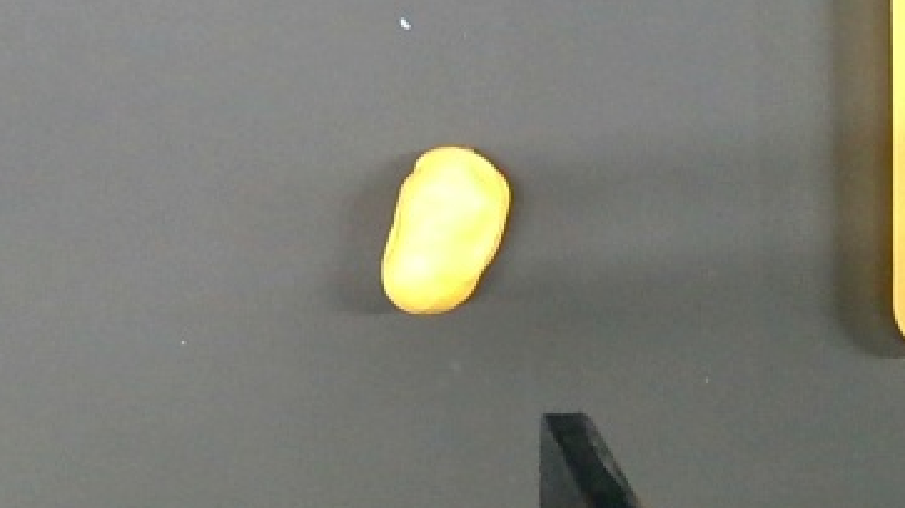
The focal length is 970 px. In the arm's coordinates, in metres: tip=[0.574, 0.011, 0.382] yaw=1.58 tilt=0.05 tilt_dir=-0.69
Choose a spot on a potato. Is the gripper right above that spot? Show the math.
Potato: pixel (445, 230)
Spot straight below the gripper: (325, 139)
Offset right in the picture ≈ 0.062 m
Offset up in the picture ≈ -0.041 m
Picture right, in the arm's axes = (cos(yaw), sin(yaw)) = (cos(1.58), sin(1.58)) = (-0.009, 1.000)
Picture up, in the arm's axes = (-sin(yaw), cos(yaw)) = (-1.000, -0.009)
Move = offset right × picture right + offset up × picture up = 0.062 × (-0.009, 1.000) + (-0.041) × (-1.000, -0.009) = (0.040, 0.062) m
Target = tip + move = (0.574, 0.011) + (0.040, 0.062) = (0.614, 0.073) m
Distance to move = √(0.040² + 0.062²) = 0.074 m
Lined up (within 0.02 m)? 0.074 ≥ 0.02, so no
